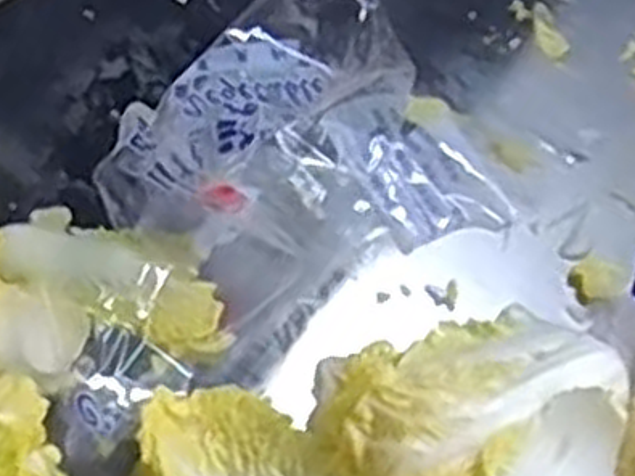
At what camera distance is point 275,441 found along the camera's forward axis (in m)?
0.512

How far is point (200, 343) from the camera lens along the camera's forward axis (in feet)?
1.823

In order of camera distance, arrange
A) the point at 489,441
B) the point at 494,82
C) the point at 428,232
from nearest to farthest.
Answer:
1. the point at 489,441
2. the point at 428,232
3. the point at 494,82

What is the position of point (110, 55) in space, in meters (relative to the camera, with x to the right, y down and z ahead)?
(-0.123, -0.108, 0.666)

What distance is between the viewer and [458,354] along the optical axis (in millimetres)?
506

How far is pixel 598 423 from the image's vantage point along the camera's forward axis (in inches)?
19.23

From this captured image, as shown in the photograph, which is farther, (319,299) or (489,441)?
(319,299)

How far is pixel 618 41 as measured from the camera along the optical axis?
2.428ft

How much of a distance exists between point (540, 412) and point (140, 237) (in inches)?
8.78

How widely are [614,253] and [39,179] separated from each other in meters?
0.313

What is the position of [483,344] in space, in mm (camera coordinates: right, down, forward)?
(73, 47, 514)

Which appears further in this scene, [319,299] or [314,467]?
[319,299]

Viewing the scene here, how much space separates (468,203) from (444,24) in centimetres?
14.5

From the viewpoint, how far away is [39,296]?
0.541 meters

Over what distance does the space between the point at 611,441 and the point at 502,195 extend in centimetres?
19.0

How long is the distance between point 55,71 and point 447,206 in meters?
0.237

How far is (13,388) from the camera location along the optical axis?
0.494 m

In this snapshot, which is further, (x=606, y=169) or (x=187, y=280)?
(x=606, y=169)

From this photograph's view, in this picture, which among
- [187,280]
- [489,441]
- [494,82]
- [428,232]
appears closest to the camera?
[489,441]

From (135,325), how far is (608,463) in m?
0.218

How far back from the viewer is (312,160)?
627mm

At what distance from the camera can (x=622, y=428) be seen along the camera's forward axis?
48.6cm

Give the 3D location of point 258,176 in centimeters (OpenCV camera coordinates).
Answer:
(-3.2, -3.3, 61.2)
